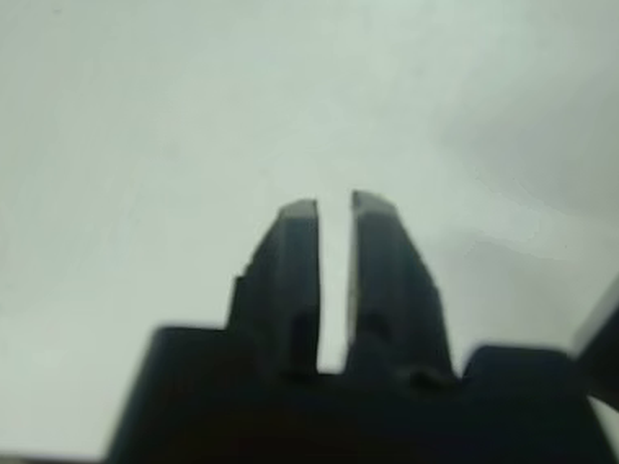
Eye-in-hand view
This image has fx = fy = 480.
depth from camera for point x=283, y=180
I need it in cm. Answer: I'd say 17.4 cm.
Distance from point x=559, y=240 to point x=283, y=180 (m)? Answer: That's roughly 0.092 m.
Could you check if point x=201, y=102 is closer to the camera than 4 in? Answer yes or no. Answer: no
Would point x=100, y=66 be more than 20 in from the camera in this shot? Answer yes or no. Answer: no
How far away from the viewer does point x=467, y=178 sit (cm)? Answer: Close to 13.6 cm.
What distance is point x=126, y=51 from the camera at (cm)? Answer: Maybe 21.2 cm.
